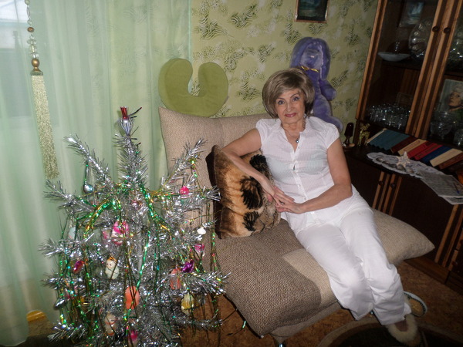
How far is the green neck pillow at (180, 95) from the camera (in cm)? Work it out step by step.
Edges: (158, 87), (228, 87)
Real span ≈ 32.7 cm
Span in the image = 228 - 158 = 70 px
Focal length ≈ 330 px
Depth = focal length * real span / span in the image = 330 * 32.7 / 70 = 154.2 cm
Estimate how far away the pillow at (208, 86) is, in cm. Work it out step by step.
Edges: (158, 87), (228, 87)
Real span ≈ 32.8 cm
Span in the image = 228 - 158 = 70 px
Depth = focal length * real span / span in the image = 330 * 32.8 / 70 = 154.6 cm
